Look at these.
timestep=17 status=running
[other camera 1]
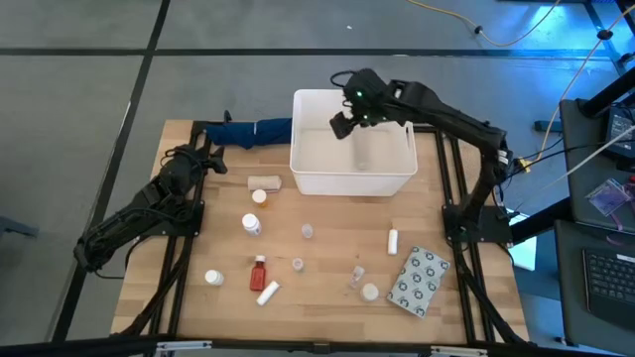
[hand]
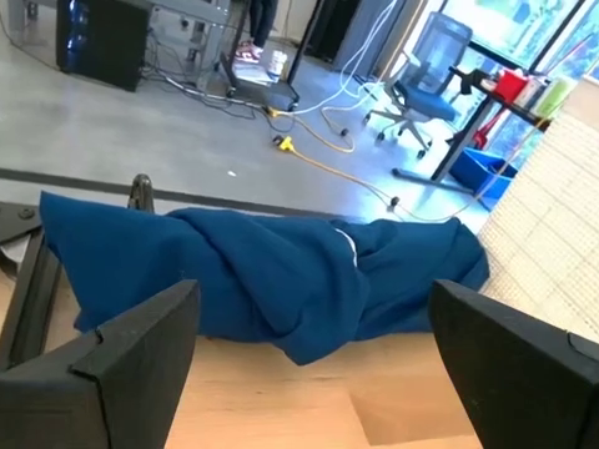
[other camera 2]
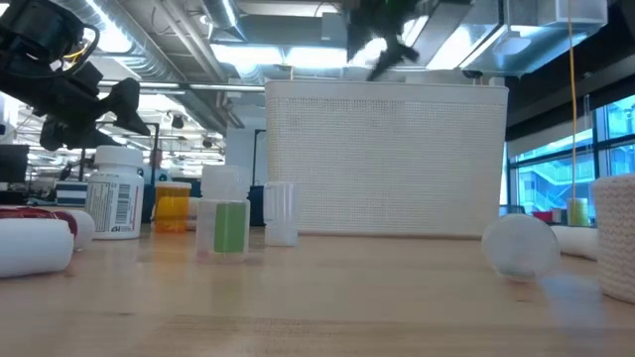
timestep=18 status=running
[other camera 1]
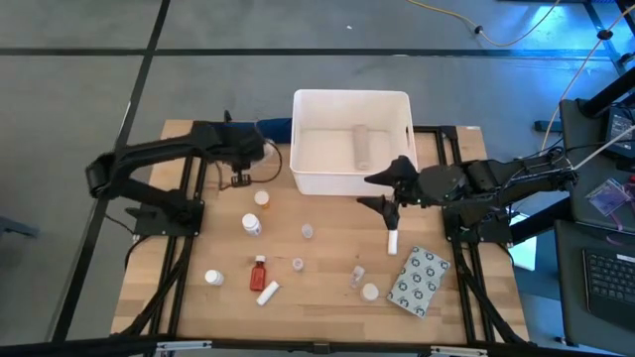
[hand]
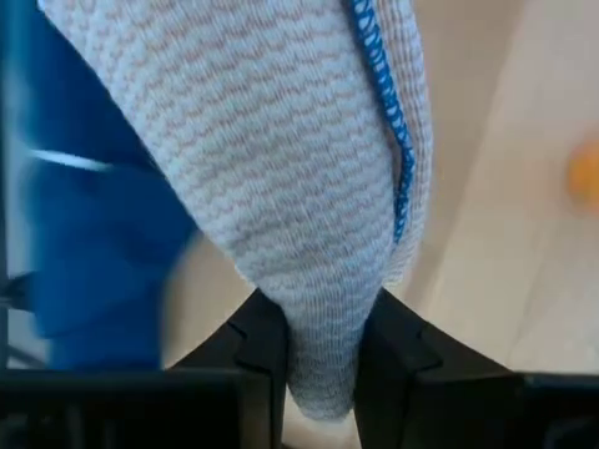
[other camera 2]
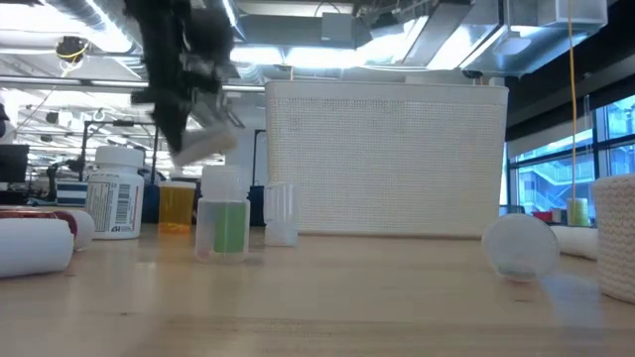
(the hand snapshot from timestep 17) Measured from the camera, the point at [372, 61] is 14.3ft away.
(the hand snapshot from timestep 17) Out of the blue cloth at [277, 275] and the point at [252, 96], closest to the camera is the blue cloth at [277, 275].
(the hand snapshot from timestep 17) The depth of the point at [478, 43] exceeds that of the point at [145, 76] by 3.2ft.
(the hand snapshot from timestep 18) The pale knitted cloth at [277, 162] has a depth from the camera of 0.2ft.
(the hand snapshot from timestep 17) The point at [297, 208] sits 6.9ft from the camera.
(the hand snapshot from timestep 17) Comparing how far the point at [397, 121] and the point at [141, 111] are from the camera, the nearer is the point at [141, 111].
